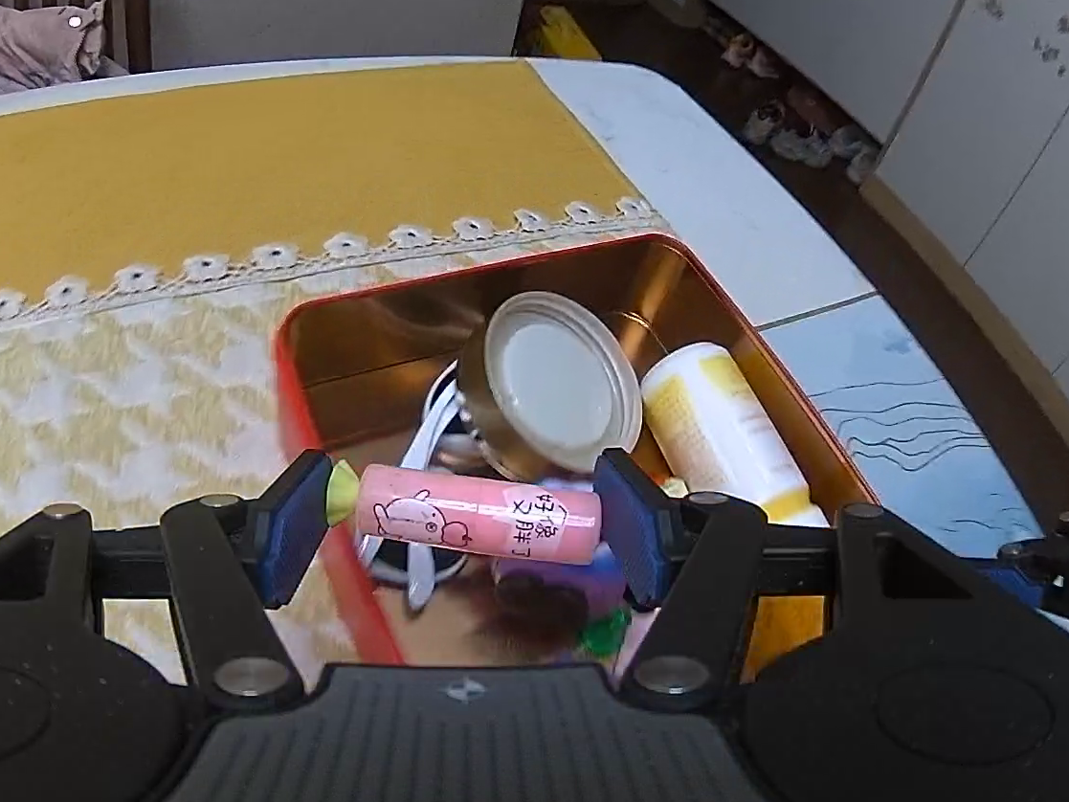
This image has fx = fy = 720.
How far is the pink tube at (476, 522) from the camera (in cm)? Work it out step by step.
Real span ≈ 1.6 cm
Endpoints: (473, 552), (483, 478)
Span in the image = √((483 - 473)² + (552 - 478)²) = 75 px
Distance from the camera = focal length × real span / span in the image = 720 × 1.6 / 75 = 15.4 cm
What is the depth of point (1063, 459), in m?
1.33
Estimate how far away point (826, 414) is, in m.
0.34
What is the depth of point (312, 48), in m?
1.19
